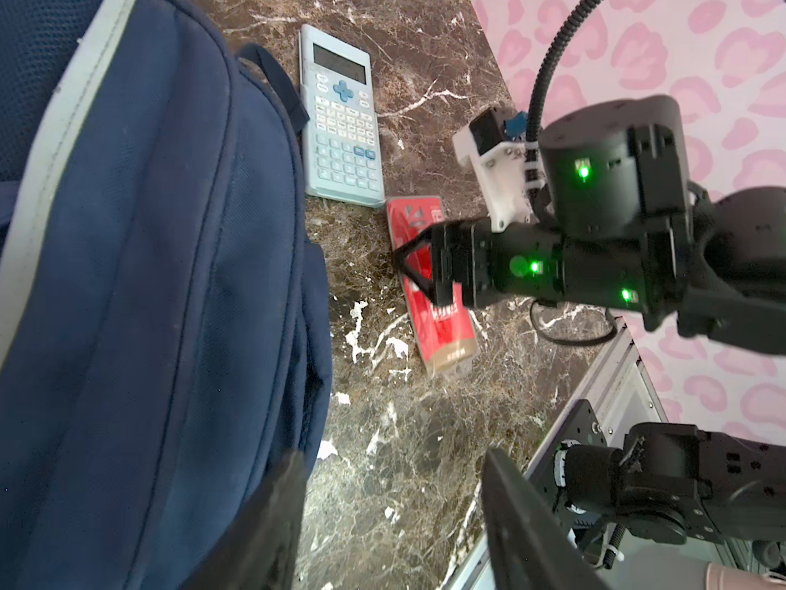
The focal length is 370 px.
<question>In image coordinates, is the calculator located right or left of the bag at (103, 334)?</question>
<answer>right</answer>
<question>does moving the calculator to the bag at (103, 334) mean bringing it closer to the camera or farther from the camera?</question>
<answer>closer</answer>
<question>Which way does the bag at (103, 334) have to go in the picture to reach the calculator? Up or down?</question>
<answer>up</answer>
